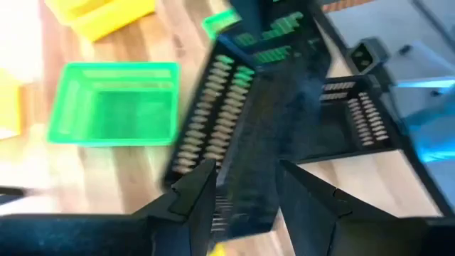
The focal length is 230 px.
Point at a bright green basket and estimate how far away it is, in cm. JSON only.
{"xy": [116, 104], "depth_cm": 35.3}
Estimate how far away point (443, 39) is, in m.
1.65
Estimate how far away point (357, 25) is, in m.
1.65
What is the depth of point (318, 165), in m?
0.34
